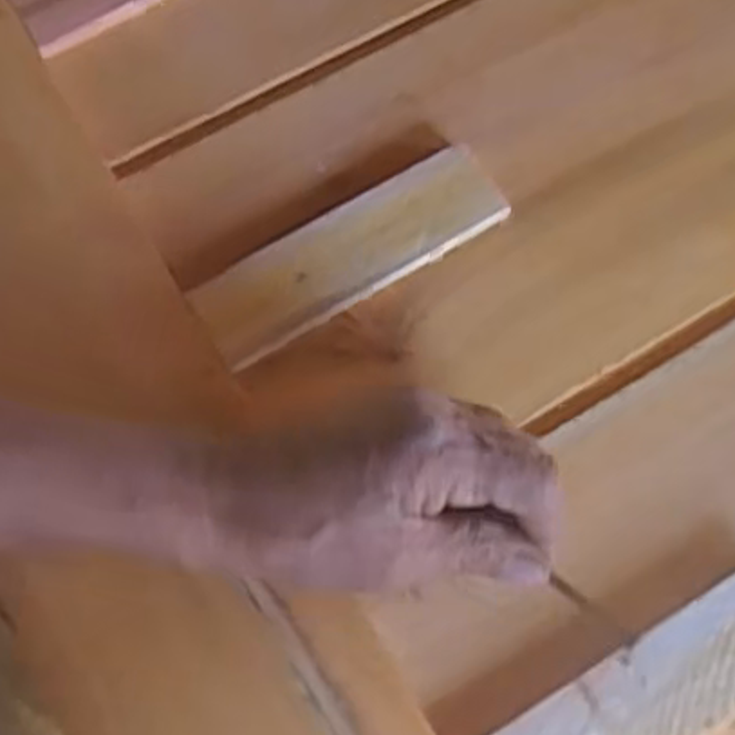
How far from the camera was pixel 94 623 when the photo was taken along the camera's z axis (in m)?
0.440

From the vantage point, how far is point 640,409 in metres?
0.487

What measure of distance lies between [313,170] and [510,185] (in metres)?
0.098

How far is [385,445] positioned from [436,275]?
0.127m

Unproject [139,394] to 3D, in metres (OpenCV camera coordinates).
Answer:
(-0.100, 0.010, 0.469)

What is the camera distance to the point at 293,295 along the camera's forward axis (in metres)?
0.492

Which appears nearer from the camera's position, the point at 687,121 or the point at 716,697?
the point at 716,697

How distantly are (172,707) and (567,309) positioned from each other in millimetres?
245

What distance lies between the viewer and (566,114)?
525 millimetres

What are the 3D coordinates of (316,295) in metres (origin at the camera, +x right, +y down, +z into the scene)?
(-0.024, -0.035, 0.492)

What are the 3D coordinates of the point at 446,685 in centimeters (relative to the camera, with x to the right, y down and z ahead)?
(3.2, 12.7, 44.9)

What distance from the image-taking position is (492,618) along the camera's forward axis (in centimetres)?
45.9

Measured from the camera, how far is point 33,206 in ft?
1.694

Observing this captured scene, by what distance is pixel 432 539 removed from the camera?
1.364 feet

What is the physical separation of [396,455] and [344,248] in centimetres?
12.9

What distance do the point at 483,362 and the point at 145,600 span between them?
18.0 cm

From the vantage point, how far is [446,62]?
1.750 feet

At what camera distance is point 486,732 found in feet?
1.437

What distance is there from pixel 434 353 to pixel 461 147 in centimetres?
10.7

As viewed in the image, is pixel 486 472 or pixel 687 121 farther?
pixel 687 121
